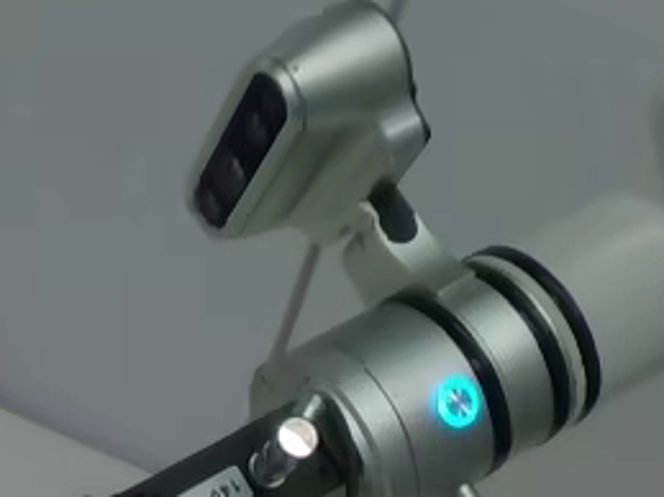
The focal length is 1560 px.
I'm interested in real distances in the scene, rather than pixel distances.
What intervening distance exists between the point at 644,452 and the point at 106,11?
0.377 metres

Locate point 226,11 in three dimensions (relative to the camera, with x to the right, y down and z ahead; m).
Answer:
(-0.058, -0.132, 0.862)

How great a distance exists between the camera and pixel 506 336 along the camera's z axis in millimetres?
481

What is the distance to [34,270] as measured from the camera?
2.946ft

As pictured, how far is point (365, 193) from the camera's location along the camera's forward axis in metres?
0.510

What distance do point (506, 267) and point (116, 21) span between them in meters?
0.441

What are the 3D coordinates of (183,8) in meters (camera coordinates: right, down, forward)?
(-0.083, -0.135, 0.868)

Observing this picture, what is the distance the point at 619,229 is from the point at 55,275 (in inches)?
18.05

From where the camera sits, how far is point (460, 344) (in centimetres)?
47.7

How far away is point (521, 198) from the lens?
83.0cm

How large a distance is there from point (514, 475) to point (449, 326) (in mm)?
377

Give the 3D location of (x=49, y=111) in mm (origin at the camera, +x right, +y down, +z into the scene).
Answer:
(-163, -79, 890)

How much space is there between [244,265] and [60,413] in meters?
0.141

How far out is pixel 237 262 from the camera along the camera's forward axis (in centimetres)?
86.8

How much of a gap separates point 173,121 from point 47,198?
8.9 centimetres

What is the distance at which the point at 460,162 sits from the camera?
0.836m

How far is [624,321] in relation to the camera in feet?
1.627

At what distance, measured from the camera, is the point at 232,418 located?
87.3cm
